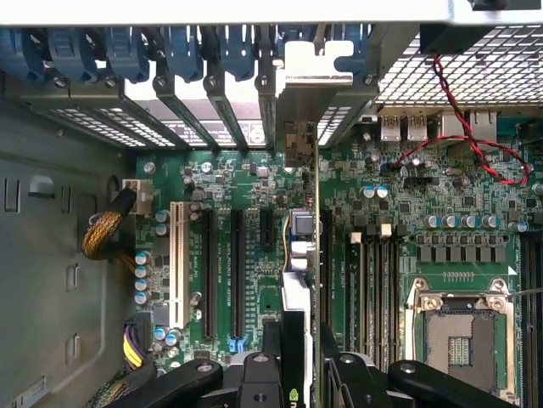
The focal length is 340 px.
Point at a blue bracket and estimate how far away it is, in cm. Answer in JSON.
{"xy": [72, 54], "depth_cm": 11.8}
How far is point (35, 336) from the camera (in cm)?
15.2
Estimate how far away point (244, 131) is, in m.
0.235
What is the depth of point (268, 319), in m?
0.237
